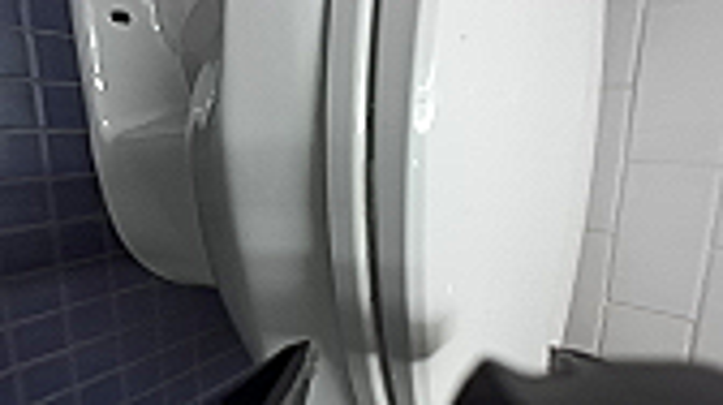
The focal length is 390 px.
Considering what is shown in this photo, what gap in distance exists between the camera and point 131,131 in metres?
0.428

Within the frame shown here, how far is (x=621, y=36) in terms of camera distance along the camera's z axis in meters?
0.431

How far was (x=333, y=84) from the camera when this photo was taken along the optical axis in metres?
0.133

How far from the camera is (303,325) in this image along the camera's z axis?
0.170 m

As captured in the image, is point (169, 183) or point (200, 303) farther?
point (200, 303)

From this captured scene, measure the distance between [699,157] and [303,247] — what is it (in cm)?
46.8

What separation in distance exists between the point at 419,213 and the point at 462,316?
0.227 feet

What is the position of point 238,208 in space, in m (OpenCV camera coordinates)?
(-0.050, -0.002, 0.165)

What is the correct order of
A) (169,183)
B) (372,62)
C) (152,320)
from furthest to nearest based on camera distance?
(152,320), (169,183), (372,62)

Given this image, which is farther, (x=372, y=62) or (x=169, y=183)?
(x=169, y=183)

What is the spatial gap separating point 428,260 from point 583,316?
46.7 centimetres

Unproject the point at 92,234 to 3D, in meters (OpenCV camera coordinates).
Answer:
(-0.306, 0.025, 0.447)

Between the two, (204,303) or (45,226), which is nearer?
(45,226)

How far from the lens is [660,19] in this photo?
0.408 meters

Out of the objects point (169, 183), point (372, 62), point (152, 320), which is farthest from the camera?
point (152, 320)

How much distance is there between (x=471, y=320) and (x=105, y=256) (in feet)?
1.465

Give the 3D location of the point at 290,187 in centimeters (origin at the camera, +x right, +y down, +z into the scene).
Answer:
(-2.6, -1.0, 15.1)

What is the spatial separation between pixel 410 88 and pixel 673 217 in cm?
45.9

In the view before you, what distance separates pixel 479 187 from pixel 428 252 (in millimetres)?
53

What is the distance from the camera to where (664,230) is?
0.436m

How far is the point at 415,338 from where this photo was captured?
14.4 centimetres

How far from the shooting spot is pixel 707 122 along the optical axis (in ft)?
1.312

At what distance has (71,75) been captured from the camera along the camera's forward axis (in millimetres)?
421
